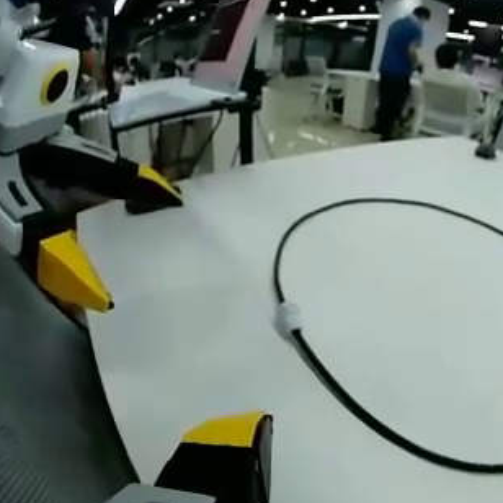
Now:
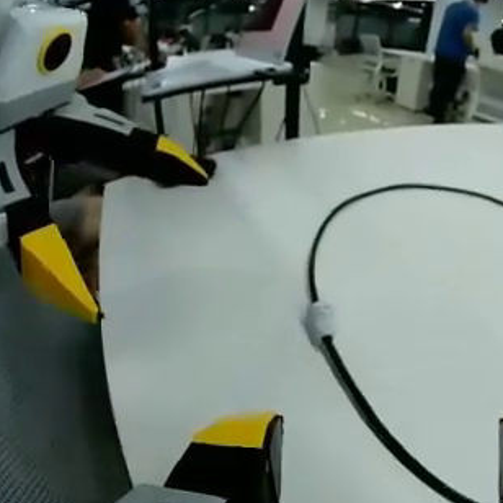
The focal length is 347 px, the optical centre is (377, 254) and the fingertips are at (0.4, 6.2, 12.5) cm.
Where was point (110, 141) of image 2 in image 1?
[98, 168]
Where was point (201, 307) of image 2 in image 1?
[183, 317]
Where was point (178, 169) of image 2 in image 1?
[158, 193]
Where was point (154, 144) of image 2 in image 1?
[136, 170]
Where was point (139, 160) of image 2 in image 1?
[123, 186]
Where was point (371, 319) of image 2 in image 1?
[338, 322]
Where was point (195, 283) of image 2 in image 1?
[174, 297]
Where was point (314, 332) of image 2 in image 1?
[283, 328]
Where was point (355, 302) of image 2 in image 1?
[322, 307]
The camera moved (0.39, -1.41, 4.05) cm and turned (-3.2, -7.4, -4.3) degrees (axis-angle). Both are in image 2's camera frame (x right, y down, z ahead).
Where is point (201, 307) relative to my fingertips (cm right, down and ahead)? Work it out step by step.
Same point in image 1: (183, 317)
Lens distortion: too large to triangulate
Depth by eye: about 27.7 cm
Right of the camera: about -15.6 cm
Down from the camera: about 4.8 cm
Offset = (right, down, depth) - fingertips = (-15.6, 4.8, 27.7) - (0.4, 6.2, 12.5) = (-16.0, -1.4, 15.2) cm
Would closing now pinch that exact spot? no
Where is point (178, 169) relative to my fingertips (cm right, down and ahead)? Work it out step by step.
Same point in image 1: (158, 193)
Lens distortion: too large to triangulate
Depth by eye: about 21.1 cm
Right of the camera: about -14.0 cm
Down from the camera: about -6.0 cm
Offset = (right, down, depth) - fingertips = (-14.0, -6.0, 21.1) - (0.4, 6.2, 12.5) = (-14.4, -12.2, 8.6) cm
Would closing now pinch that exact spot? no
